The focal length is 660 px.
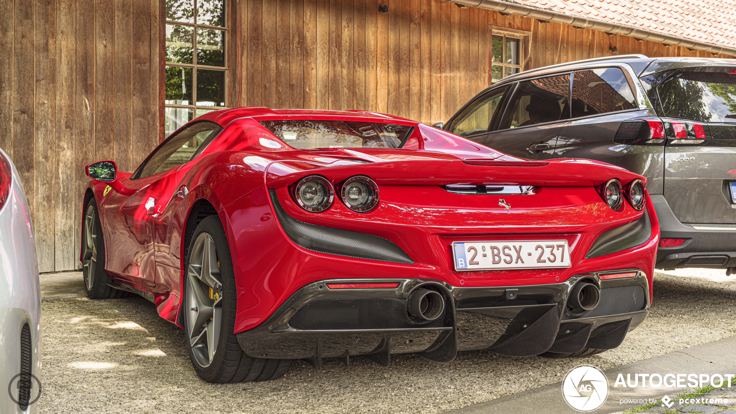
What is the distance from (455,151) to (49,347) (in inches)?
93.3

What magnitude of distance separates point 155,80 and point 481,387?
507cm

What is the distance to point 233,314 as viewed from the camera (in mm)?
2553

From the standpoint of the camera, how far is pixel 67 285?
561 centimetres

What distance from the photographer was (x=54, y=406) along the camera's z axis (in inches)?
103

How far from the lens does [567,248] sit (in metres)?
2.63

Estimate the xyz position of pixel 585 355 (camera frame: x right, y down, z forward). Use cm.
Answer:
(113, 77, 346)

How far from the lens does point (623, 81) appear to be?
463cm

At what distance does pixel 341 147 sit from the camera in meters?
3.13

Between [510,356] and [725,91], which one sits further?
[725,91]

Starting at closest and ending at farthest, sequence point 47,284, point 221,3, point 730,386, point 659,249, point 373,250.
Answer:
point 373,250 → point 730,386 → point 659,249 → point 47,284 → point 221,3

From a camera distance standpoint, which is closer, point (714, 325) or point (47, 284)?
point (714, 325)

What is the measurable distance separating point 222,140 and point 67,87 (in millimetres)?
3697

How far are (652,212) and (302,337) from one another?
1740mm

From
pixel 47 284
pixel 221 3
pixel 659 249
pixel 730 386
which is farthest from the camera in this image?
pixel 221 3

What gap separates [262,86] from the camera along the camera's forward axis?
293 inches

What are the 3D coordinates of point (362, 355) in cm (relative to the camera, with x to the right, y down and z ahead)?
(-2, 58, 258)

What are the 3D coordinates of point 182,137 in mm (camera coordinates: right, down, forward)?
(-1114, -416, 3996)

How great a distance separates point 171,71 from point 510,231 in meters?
5.39

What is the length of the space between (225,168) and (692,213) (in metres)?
2.98

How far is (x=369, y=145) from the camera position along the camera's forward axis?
11.0 ft

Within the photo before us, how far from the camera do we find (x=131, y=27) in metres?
6.54

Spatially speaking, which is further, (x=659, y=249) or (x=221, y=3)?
(x=221, y=3)
